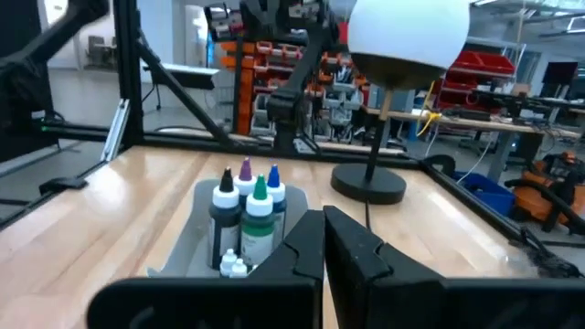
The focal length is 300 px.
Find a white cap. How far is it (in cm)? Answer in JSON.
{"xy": [226, 199], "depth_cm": 31.6}
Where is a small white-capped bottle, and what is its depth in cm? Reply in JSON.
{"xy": [230, 257], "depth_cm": 30.2}
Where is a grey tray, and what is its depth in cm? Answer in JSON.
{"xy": [186, 265], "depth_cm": 32.3}
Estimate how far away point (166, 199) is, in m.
0.483
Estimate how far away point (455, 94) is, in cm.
364.3
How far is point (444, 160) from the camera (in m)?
0.768
